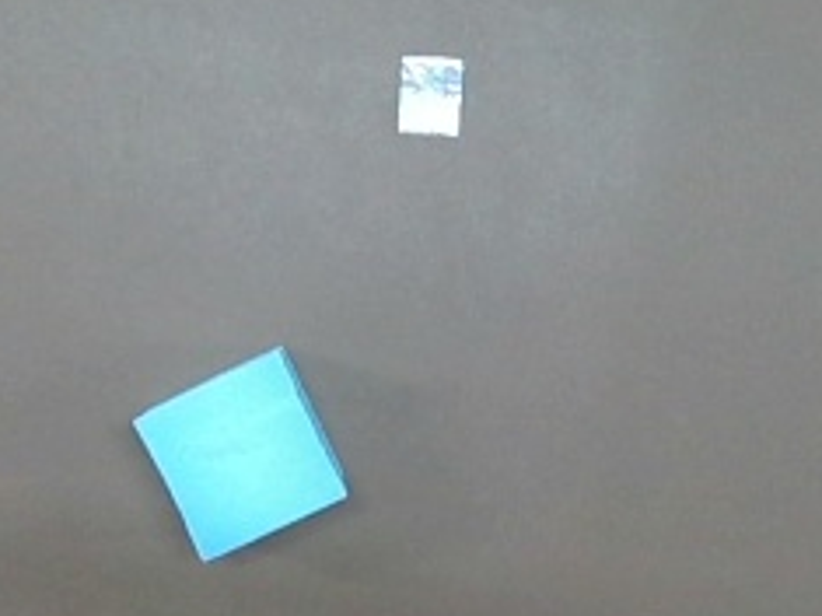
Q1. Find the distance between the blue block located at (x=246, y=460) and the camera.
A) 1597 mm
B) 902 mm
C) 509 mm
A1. C

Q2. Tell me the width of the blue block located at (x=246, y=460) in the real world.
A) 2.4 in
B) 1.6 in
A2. A

